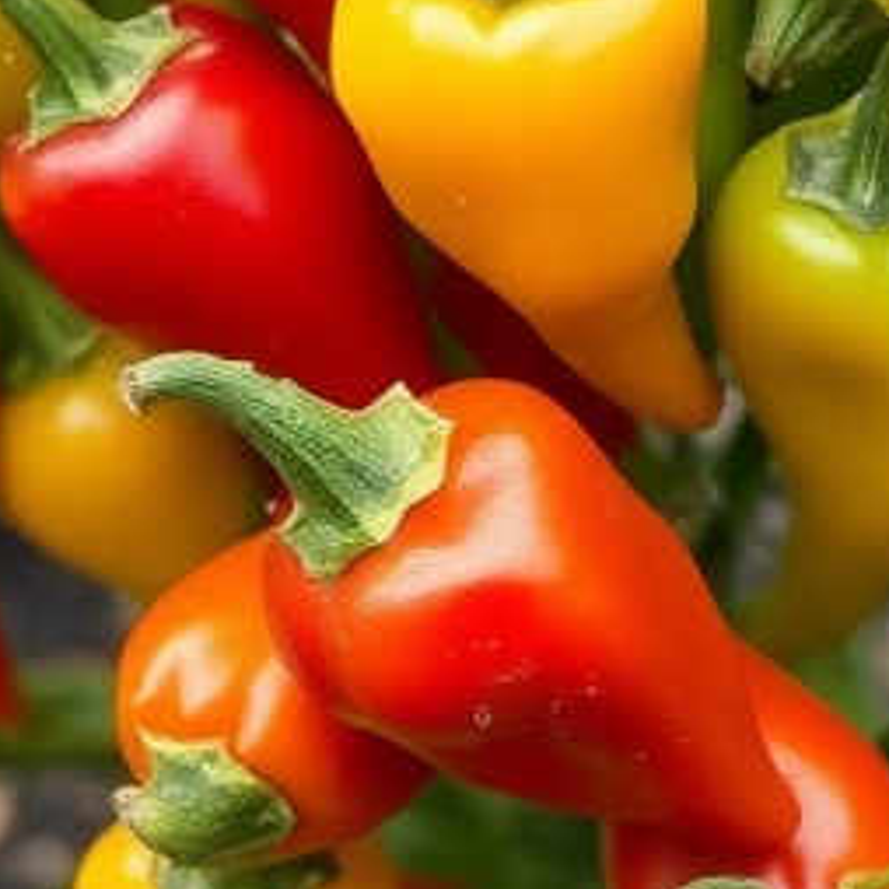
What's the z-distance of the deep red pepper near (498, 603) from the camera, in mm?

269 millimetres

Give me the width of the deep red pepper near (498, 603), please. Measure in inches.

0.9 inches

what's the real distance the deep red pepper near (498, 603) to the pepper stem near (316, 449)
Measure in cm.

1.6 centimetres

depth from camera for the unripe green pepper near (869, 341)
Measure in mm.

290 millimetres

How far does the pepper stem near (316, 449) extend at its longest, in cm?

2.1 centimetres

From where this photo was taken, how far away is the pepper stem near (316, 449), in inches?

10.6 inches

